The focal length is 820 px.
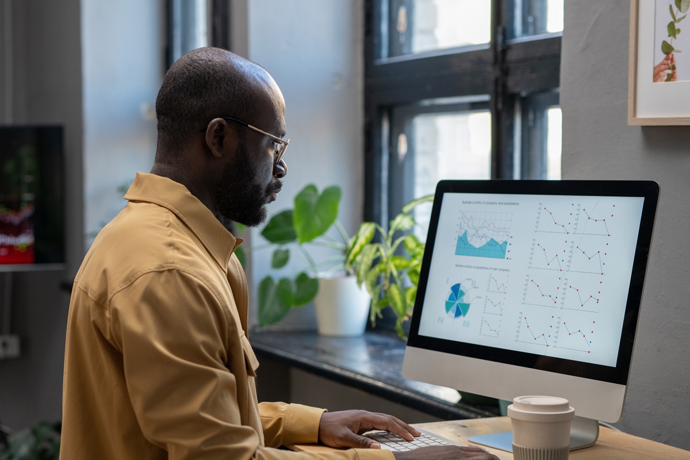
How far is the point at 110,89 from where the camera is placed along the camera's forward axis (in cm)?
349

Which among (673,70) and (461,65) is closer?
(673,70)

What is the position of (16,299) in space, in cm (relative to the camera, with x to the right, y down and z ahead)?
(-160, 34, 399)

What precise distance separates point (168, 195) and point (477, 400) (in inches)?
33.6

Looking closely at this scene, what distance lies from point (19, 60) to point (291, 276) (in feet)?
7.07

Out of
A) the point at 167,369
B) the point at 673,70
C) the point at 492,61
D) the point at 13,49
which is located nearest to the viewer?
the point at 167,369

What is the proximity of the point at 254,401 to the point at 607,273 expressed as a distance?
554 millimetres

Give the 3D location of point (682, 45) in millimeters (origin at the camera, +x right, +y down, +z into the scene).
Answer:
(581, -317, 1405)

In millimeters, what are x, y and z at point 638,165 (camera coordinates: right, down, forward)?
(533, -117, 1482)

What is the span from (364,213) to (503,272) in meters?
1.49

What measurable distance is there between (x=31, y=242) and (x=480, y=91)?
211 centimetres

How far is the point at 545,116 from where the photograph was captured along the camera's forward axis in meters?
2.14

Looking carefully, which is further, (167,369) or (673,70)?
(673,70)

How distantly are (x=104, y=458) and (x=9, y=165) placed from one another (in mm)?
2625

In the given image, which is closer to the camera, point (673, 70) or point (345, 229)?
point (673, 70)

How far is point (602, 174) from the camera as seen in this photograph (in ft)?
5.08

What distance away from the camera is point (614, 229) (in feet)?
4.04

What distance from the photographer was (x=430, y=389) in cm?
187

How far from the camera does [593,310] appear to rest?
1.23m

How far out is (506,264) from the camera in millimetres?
1348

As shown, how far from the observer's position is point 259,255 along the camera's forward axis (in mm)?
2752

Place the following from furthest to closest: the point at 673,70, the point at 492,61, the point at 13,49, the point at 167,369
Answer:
the point at 13,49 > the point at 492,61 > the point at 673,70 > the point at 167,369

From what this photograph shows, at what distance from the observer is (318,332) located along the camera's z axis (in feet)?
8.76
